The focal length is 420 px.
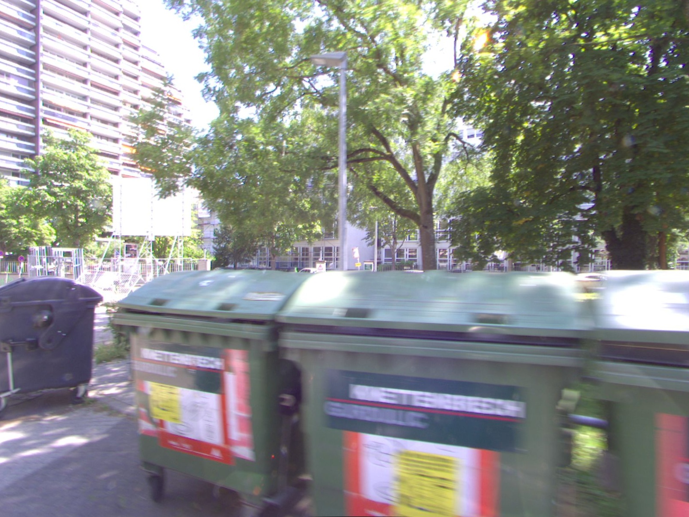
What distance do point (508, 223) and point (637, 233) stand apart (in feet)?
13.8

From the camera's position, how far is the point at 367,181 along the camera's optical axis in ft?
57.3

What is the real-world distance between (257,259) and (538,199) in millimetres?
50261

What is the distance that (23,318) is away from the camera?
4.60m

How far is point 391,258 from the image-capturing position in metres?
58.5

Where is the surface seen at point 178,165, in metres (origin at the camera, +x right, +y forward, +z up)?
(-3.53, 9.18, 1.91)

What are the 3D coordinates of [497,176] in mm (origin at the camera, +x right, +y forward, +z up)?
(6208, 16966, 3190)

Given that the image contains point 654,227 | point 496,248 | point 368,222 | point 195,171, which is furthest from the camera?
point 368,222

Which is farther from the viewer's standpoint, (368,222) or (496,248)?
(368,222)

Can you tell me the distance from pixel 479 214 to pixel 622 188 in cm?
483

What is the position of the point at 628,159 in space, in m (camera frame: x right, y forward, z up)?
(8.30, 12.14, 2.78)

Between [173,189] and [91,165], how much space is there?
28908mm

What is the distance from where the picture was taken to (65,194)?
1183 inches

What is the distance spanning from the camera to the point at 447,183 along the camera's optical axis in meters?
19.4

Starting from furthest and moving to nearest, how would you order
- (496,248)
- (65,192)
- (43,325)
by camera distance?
(65,192) > (496,248) > (43,325)

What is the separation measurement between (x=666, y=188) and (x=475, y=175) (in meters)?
9.15

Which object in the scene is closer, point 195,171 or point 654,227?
point 195,171

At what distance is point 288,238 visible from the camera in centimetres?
4895

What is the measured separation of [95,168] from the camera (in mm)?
32857

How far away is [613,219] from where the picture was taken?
12.6 meters

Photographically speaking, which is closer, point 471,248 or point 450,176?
point 471,248

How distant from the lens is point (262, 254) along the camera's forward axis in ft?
204

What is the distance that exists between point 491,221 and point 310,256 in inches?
1652
